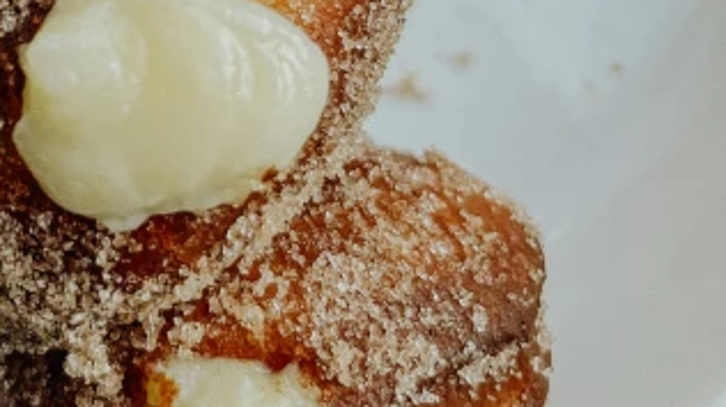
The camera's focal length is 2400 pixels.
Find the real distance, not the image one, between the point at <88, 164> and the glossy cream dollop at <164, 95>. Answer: 1.1 centimetres
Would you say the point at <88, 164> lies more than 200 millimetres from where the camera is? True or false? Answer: true
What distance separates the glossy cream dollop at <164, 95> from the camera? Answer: 24.2 centimetres
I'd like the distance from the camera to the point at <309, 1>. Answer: 25.7 centimetres
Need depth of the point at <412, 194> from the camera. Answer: 28.0 centimetres
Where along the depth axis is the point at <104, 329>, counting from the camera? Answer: 26.2 centimetres
